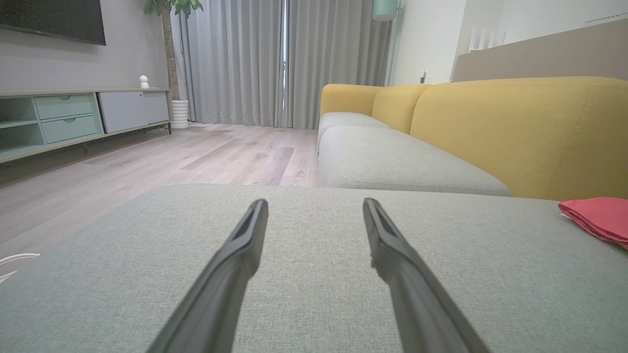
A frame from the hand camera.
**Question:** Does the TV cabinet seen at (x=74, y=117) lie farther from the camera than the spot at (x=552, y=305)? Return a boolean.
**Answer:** true

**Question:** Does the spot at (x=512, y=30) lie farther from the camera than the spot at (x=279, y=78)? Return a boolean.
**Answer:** false

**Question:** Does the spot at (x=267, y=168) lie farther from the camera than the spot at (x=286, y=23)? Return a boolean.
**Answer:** false

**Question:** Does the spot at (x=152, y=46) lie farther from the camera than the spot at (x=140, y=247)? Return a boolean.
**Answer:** true

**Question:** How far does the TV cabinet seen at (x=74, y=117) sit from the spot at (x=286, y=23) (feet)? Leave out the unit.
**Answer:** 9

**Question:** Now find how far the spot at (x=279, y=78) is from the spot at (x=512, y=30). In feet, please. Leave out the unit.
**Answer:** 9

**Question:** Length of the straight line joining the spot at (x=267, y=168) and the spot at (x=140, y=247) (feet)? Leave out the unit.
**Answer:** 5

